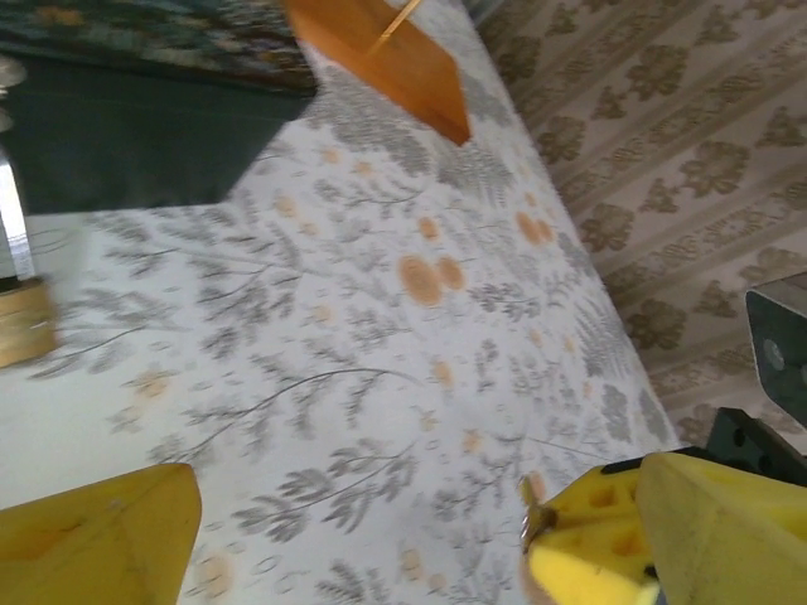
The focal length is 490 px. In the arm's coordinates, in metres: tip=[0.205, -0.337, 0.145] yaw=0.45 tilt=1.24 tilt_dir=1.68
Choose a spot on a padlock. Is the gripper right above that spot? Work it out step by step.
Padlock: at (23, 323)
Spot straight below the gripper: (160, 567)
Error right in the picture ≈ -0.069 m
Error up in the picture ≈ 0.059 m
Picture right, in the arm's axes = (cos(yaw), sin(yaw)) = (cos(0.45), sin(0.45)) = (0.900, 0.435)
Picture up, in the arm's axes = (-sin(yaw), cos(yaw)) = (-0.435, 0.900)
Move = error right · picture right + error up · picture up = -0.069 · (0.900, 0.435) + 0.059 · (-0.435, 0.900) = (-0.088, 0.023) m
Target = tip + move = (0.205, -0.337) + (-0.088, 0.023) = (0.117, -0.314) m
Length of the move = √((-0.088)² + 0.023²) = 0.091 m
Lined up (within 0.02 m)? 0.091 ≥ 0.02, so no
